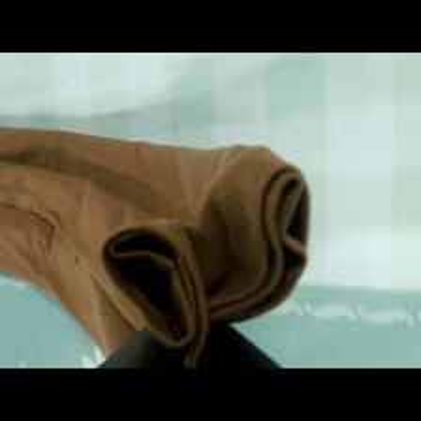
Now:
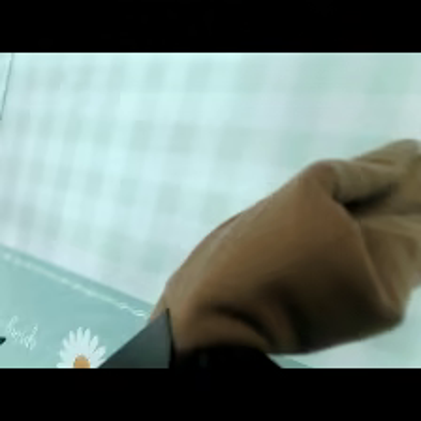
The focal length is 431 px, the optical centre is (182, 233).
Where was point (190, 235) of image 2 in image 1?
out of view
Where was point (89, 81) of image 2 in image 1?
out of view
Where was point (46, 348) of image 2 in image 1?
out of view
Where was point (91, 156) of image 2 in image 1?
out of view
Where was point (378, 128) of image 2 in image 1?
out of view
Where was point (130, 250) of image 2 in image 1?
out of view
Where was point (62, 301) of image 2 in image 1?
out of view
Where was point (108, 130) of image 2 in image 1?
out of view
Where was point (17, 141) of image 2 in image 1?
out of view
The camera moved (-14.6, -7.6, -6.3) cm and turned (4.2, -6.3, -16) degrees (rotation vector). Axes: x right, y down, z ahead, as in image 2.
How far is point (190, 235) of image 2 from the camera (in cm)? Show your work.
Match in image 1: out of view, so can't triangulate
Depth by eye ≈ 54.3 cm
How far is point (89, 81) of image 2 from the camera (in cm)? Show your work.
Match in image 1: out of view, so can't triangulate
Depth by eye ≈ 67.9 cm
